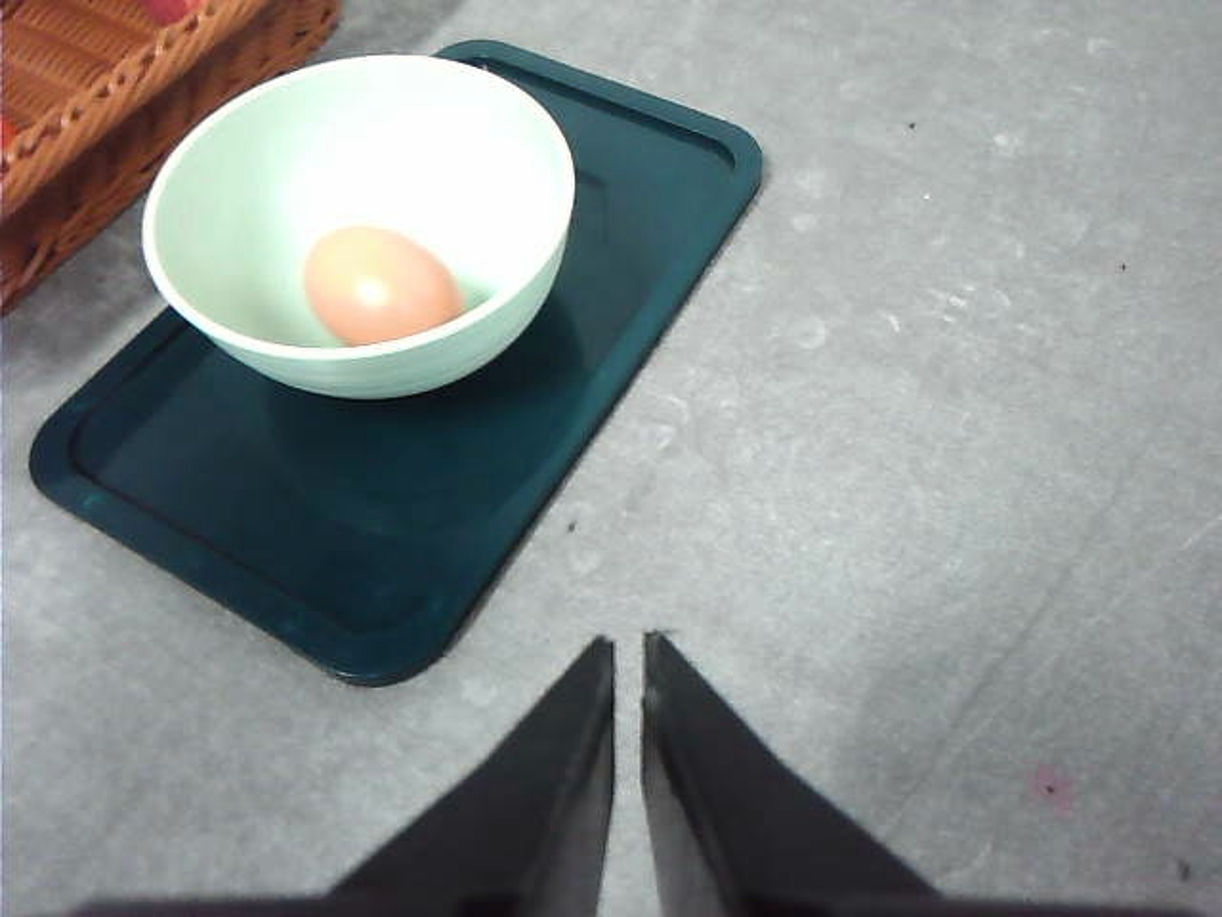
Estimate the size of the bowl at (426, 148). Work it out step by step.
Physical size ≈ 12.3 cm
Edges: (144, 227), (568, 227)
Size in the image = 568 - 144 = 424 px
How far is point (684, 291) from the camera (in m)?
0.324
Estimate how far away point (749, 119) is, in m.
0.381
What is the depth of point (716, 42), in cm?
40.9
